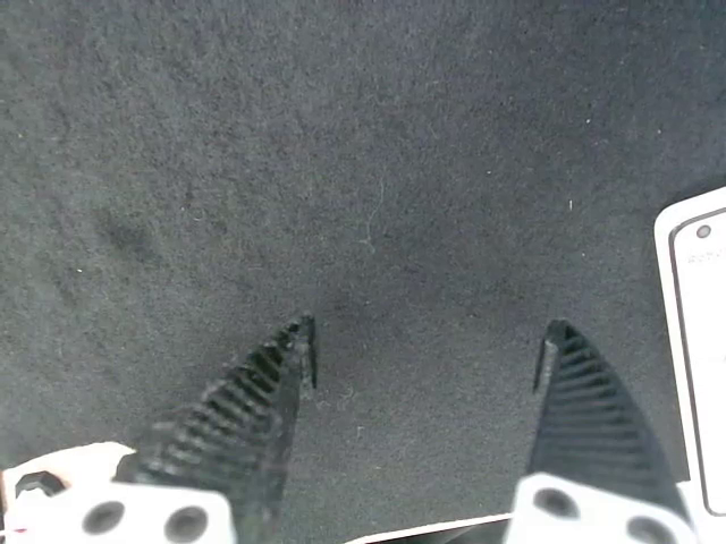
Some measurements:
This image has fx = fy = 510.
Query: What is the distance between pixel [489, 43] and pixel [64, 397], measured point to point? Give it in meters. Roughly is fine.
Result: 0.22 m
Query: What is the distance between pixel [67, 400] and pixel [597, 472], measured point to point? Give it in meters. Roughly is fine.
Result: 0.22 m
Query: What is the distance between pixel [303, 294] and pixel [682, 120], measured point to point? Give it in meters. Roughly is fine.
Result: 0.14 m
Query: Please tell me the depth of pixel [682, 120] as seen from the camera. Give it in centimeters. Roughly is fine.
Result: 17 cm
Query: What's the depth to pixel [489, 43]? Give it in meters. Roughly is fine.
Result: 0.16 m
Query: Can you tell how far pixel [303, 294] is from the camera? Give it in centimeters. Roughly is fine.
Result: 20 cm
